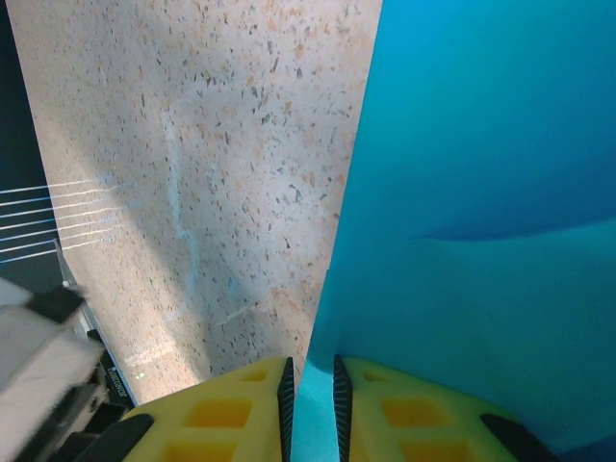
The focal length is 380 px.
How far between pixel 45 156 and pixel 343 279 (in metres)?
0.493

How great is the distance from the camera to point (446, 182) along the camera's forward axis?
6.3 cm

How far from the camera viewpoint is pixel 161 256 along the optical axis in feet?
0.640

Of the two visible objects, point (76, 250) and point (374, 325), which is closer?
point (374, 325)

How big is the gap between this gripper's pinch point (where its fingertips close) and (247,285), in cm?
4.6

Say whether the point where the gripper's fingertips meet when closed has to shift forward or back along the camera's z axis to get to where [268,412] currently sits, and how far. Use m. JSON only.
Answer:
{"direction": "back", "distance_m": 0.029}

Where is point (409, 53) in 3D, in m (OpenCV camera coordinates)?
(0.017, -0.030, 0.062)

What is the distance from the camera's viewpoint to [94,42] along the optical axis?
197mm

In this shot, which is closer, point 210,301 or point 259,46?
point 259,46

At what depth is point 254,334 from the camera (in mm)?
134

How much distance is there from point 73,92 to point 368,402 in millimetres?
292

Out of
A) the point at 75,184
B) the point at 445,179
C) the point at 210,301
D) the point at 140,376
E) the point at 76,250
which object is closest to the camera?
the point at 445,179

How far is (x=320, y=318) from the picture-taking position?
97 mm

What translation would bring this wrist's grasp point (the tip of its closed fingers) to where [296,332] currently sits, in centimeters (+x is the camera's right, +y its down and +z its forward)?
(-0.5, -0.6, 1.9)

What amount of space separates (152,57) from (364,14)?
108 millimetres

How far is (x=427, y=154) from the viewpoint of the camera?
0.064 metres

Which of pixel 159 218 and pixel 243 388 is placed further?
pixel 159 218

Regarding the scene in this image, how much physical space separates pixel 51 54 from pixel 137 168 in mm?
179

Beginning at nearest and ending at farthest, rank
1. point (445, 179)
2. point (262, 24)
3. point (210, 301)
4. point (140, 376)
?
point (445, 179)
point (262, 24)
point (210, 301)
point (140, 376)

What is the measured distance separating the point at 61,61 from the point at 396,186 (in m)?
0.298

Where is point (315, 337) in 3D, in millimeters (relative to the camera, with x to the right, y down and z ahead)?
(2, 27, 100)

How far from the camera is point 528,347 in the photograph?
0.191ft

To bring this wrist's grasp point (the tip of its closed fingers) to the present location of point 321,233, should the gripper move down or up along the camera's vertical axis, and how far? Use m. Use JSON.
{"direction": "up", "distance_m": 0.035}

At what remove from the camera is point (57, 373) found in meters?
0.086

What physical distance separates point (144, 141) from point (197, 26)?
0.249 ft

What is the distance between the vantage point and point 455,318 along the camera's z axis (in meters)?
0.067

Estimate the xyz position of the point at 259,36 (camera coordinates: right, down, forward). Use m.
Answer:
(-0.012, -0.049, 0.093)
